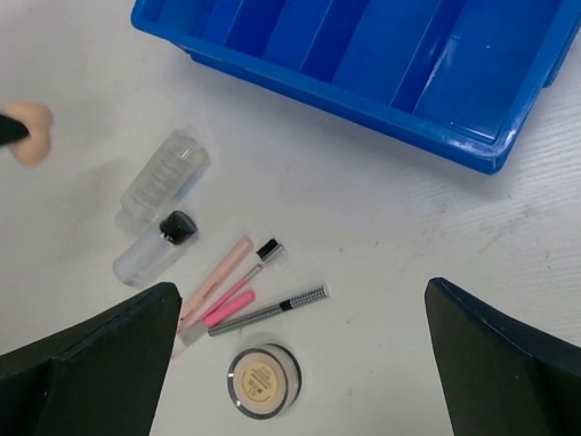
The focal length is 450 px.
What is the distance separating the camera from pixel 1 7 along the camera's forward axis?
24.98 inches

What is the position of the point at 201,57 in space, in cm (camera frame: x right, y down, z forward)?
(-8.8, -15.9, 45.7)

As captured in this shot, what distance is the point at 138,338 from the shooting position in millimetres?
117

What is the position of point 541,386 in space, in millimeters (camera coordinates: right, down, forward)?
(41, 27, 70)

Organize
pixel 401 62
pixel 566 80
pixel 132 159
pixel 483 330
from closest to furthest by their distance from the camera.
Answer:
1. pixel 483 330
2. pixel 566 80
3. pixel 401 62
4. pixel 132 159

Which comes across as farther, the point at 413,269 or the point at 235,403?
the point at 235,403

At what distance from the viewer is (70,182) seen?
1.795 feet

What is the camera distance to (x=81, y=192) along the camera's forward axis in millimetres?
538

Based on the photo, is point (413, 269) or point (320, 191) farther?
point (320, 191)

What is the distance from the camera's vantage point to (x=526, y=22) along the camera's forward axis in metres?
0.343

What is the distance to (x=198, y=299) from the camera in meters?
0.448

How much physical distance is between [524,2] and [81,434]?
401 mm

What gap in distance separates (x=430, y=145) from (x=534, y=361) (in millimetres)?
291

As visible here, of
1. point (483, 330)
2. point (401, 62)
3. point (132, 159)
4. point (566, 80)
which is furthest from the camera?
point (132, 159)

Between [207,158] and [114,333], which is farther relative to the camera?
[207,158]

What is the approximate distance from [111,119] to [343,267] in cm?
32.4

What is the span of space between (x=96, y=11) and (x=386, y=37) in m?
0.367

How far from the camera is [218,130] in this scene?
465mm

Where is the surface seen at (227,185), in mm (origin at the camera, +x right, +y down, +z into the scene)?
(-62, -32, 454)

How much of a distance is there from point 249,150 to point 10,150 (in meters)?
0.201

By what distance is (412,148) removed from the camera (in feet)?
1.244

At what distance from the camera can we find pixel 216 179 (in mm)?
461

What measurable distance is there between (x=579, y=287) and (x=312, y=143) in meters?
0.249
